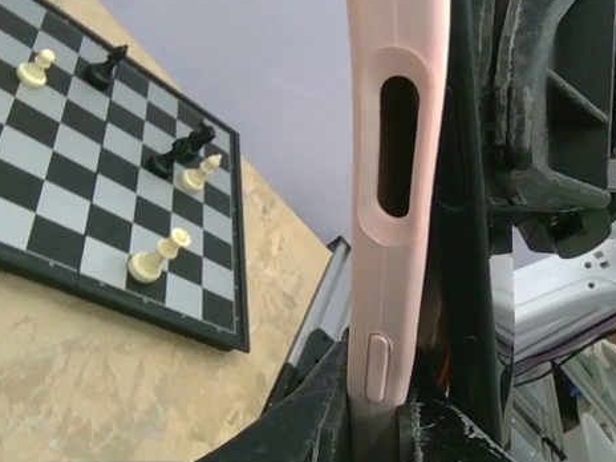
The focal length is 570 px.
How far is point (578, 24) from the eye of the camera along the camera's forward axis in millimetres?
144

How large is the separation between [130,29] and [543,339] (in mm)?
639

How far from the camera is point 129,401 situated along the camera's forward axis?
0.433 m

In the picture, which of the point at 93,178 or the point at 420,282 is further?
the point at 93,178

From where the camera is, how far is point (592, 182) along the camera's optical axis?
14.1 centimetres

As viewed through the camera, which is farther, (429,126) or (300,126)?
(300,126)

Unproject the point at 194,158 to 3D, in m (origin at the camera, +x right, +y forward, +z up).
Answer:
(-0.114, 0.628, 0.074)

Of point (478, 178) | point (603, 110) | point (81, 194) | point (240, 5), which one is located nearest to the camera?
point (478, 178)

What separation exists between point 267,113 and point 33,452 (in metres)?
0.488

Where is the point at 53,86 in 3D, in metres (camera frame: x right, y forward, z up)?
(-0.215, 0.543, 0.123)

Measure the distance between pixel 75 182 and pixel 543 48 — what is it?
0.452 metres

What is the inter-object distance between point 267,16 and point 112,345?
430 millimetres

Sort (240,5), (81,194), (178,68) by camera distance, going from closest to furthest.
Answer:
(81,194) → (240,5) → (178,68)

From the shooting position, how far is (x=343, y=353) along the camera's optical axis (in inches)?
5.26

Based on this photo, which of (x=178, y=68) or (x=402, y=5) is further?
(x=178, y=68)

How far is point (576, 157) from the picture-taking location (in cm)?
14.1

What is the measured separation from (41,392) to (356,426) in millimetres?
347

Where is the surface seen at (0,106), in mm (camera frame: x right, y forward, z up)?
(-229, 484, 93)

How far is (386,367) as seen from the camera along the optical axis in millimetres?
98

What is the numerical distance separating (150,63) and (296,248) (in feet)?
0.914

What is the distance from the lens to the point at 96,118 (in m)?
0.558

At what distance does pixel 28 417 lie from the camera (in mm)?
379

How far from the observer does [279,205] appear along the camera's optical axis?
755 millimetres
